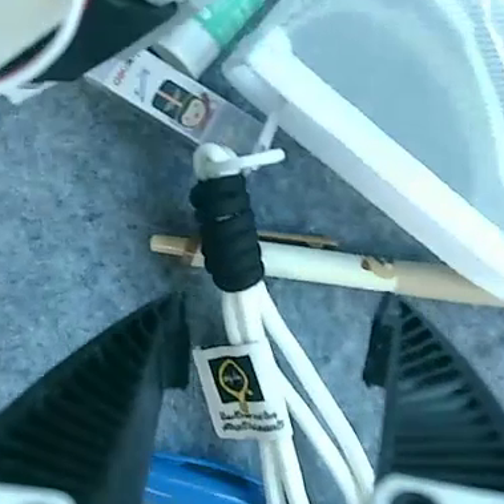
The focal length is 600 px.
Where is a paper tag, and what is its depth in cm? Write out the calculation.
Position in the image: (238, 374)
Edges: (233, 346), (251, 438)
Span in pixels = sqrt((251 - 233)^2 + (438 - 346)^2) = 94 px
Physical span ≈ 2.8 cm
Depth = focal length * physical span / span in pixels = 600 * 2.8 / 94 = 17.9 cm
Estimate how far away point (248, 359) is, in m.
0.172
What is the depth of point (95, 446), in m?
0.087
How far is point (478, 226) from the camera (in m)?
0.168
